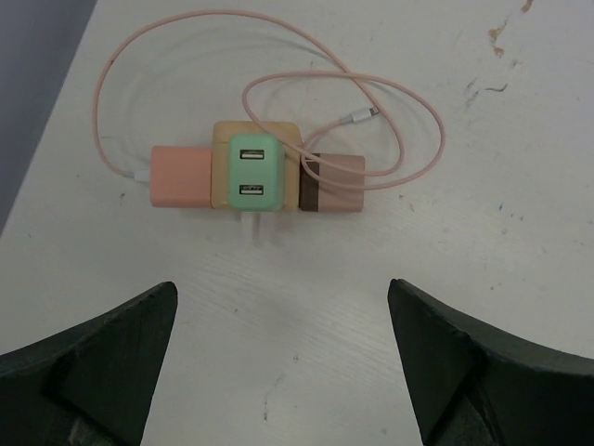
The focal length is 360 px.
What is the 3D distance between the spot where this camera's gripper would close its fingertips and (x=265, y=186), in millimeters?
58

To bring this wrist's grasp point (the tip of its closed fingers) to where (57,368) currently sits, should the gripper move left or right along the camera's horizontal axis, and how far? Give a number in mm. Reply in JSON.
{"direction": "left", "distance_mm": 42}

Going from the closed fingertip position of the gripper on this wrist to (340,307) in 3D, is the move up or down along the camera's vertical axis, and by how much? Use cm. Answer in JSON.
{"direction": "down", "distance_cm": 4.0}

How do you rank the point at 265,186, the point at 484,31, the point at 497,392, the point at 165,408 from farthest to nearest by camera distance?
the point at 165,408, the point at 484,31, the point at 265,186, the point at 497,392

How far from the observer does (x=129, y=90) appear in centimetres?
28.8

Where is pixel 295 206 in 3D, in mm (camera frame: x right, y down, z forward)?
(-5, -13, 242)

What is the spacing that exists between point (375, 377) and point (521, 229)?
0.163 meters

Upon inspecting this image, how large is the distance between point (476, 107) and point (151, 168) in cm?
24.3

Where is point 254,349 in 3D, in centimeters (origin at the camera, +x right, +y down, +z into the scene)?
(-3.9, 10.1, 29.3)

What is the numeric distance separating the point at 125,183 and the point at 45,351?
23.8 centimetres

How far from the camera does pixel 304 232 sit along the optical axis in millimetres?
287

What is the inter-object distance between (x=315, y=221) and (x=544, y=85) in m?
0.204

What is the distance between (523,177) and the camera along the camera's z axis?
0.277 metres

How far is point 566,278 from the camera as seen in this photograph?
27.9 cm

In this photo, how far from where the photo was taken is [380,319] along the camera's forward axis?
0.287 m

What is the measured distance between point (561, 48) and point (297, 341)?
0.303m

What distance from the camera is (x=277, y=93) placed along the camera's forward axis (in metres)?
0.282

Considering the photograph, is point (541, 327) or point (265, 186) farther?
point (541, 327)

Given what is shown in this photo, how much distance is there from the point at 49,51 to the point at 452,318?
0.351 metres

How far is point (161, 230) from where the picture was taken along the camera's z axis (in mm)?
292

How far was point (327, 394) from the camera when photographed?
0.293 m

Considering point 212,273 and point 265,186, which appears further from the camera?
point 212,273

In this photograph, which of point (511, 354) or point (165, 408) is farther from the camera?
point (165, 408)

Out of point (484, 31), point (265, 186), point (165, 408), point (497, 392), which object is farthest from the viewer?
point (165, 408)

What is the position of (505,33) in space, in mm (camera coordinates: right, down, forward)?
(154, -146, 272)

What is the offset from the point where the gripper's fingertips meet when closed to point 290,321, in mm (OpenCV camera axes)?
(-1, 52, 143)

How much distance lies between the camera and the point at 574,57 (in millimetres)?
271
